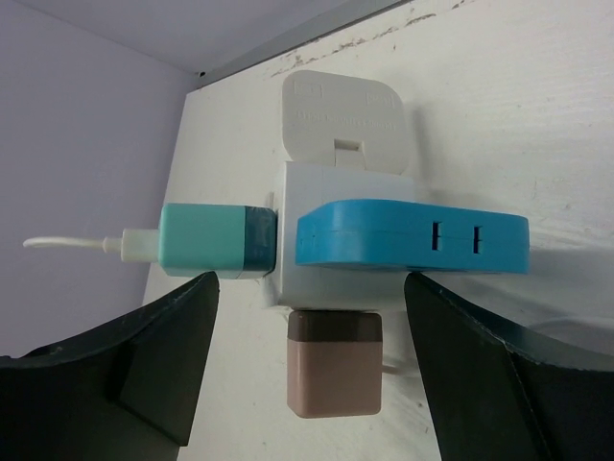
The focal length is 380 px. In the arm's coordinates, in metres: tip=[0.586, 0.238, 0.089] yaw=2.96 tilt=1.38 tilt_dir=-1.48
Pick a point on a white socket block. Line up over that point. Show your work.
White socket block: pixel (308, 186)
Where the gripper would land: (311, 281)
Error right in the picture ≈ 0.011 m
Error up in the picture ≈ 0.034 m
Picture right, in the arm's axes = (cos(yaw), sin(yaw)) = (cos(2.96), sin(2.96)) = (-0.984, 0.181)
Picture up, in the arm's axes = (-sin(yaw), cos(yaw)) = (-0.181, -0.984)
Move = error right × picture right + error up × picture up = 0.011 × (-0.984, 0.181) + 0.034 × (-0.181, -0.984) = (-0.017, -0.031) m
New position = tip + move = (0.586, 0.238) + (-0.017, -0.031) = (0.569, 0.207) m
Distance to move = √((-0.017)² + (-0.031)²) = 0.035 m
Lined up before moving (within 0.02 m)? 0.035 ≥ 0.02, so no
